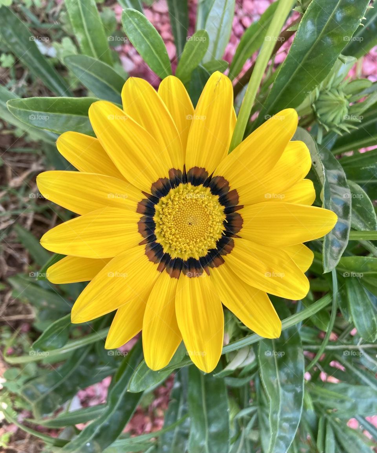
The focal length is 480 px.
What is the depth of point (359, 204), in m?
0.135
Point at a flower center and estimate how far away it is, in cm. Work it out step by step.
Location: (189, 221)
Edges: (178, 256), (200, 185)
Size in the image = √((200 - 178)² + (256 - 185)²) = 74 px
Actual size ≈ 2.1 cm
Distance from the camera = focal length × actual size / size in the image = 480 × 2.1 / 74 = 13.6 cm
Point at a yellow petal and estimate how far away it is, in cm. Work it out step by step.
Location: (87, 190)
Edges: (36, 183), (144, 197)
Size in the image = √((144 - 36)² + (197 - 183)²) = 109 px
Actual size ≈ 2.6 cm
Distance from the camera = focal length × actual size / size in the image = 480 × 2.6 / 109 = 11.4 cm
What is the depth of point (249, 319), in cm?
12.5
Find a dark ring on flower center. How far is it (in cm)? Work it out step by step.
Location: (222, 242)
Edges: (162, 271), (214, 176)
Size in the image = √((214 - 162)² + (271 - 176)²) = 108 px
Actual size ≈ 3.0 cm
Distance from the camera = focal length × actual size / size in the image = 480 × 3.0 / 108 = 13.3 cm
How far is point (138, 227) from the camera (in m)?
0.130
